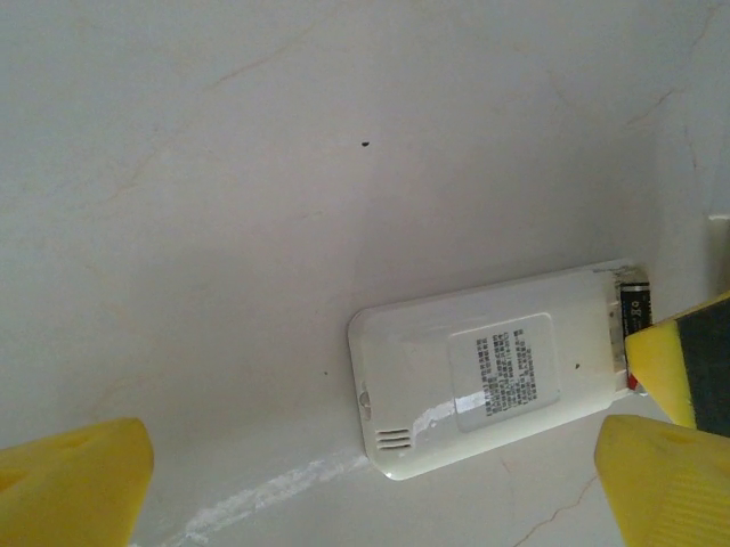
the spot at pixel (699, 473) depth from viewpoint (cm) ... 6.6
less depth (the spot at pixel (584, 500) vs the spot at pixel (560, 397)) ... spot at pixel (560, 397)
distance from camera to the spot at pixel (126, 139) (cm) ... 12.5
Euclidean the spot at pixel (299, 177)–the spot at pixel (584, 500) (cm) ... 16.8
